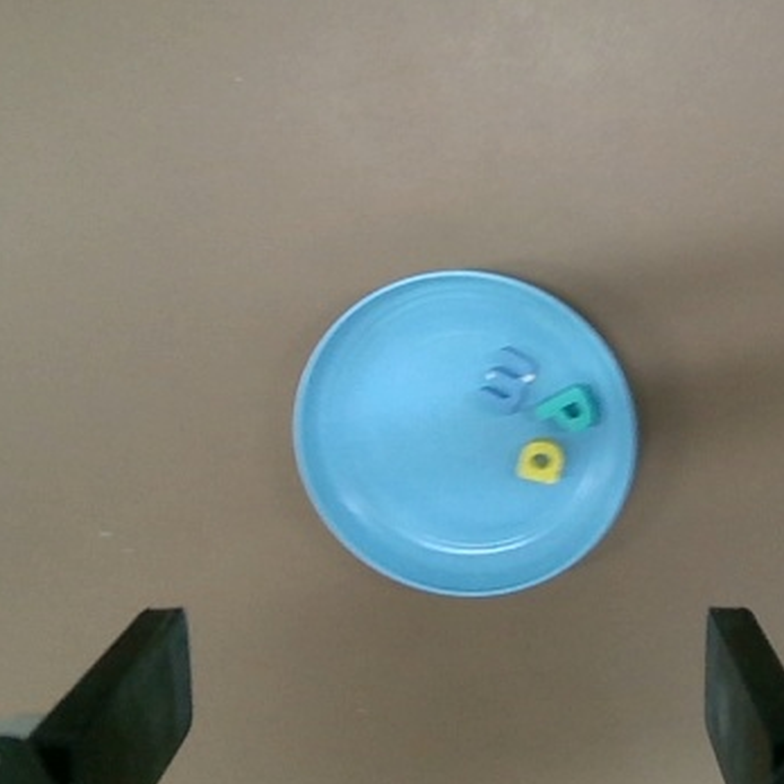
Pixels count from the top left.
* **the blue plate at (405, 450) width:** 198 mm
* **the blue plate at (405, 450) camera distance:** 527 mm
